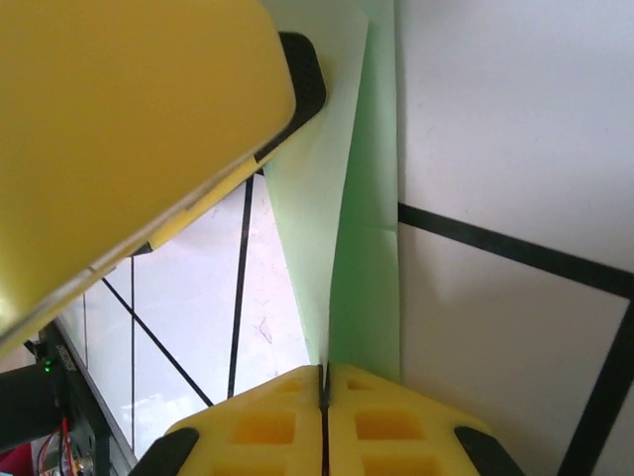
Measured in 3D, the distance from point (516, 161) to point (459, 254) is 2 centimetres.
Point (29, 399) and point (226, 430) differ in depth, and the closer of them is point (226, 430).
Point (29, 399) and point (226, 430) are 34 centimetres apart.
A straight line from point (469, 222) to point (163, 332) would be 16 centimetres long.
